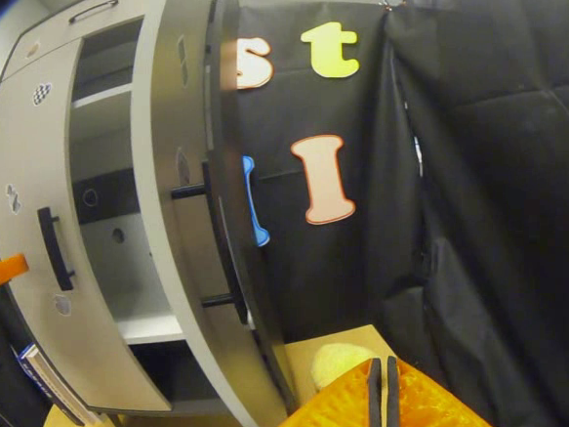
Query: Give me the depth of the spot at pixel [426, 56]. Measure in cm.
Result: Approx. 78.6 centimetres
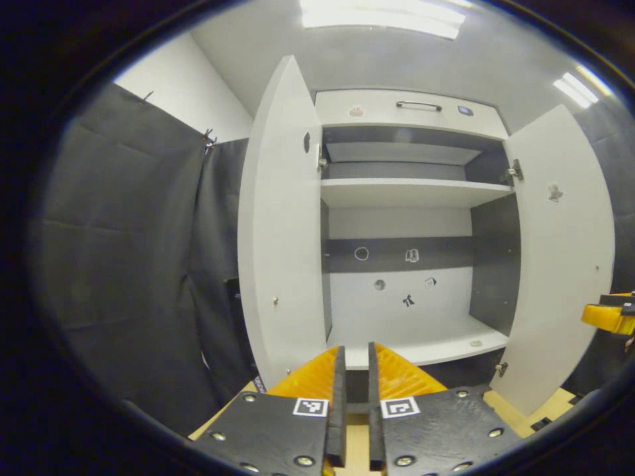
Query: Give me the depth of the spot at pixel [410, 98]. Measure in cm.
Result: Approx. 21.2 centimetres
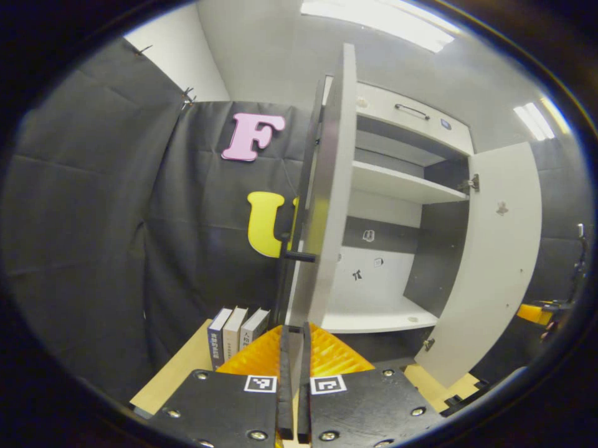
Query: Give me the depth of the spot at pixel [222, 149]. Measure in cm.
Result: Approx. 45.0 centimetres
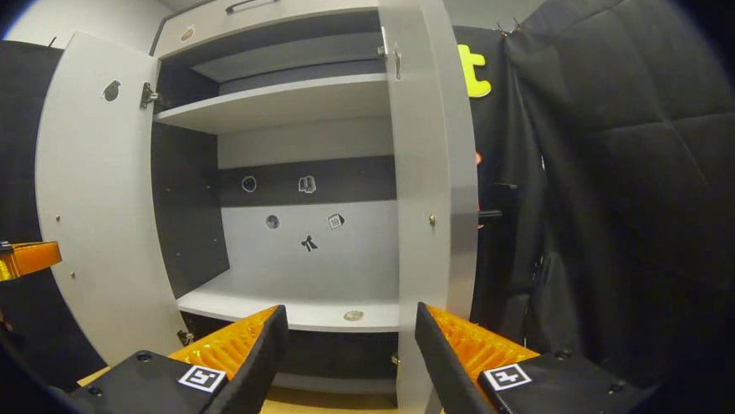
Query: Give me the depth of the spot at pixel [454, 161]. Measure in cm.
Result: Approx. 11.4 centimetres
